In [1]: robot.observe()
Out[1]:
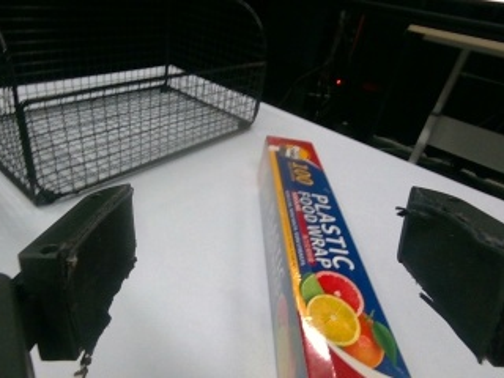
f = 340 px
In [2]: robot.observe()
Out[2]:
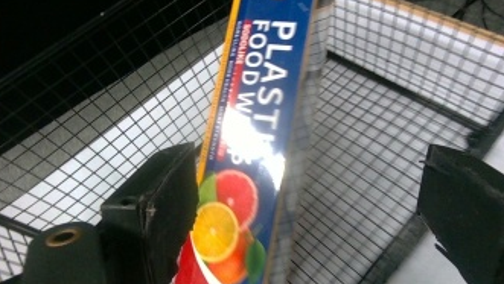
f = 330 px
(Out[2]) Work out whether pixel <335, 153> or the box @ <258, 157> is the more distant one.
pixel <335, 153>
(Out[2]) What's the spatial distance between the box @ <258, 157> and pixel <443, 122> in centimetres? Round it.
20 cm
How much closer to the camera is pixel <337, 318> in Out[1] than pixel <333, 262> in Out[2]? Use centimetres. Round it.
5 cm
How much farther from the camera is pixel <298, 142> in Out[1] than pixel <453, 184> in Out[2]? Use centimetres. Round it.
30 cm
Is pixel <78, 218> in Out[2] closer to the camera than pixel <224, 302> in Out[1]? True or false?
false
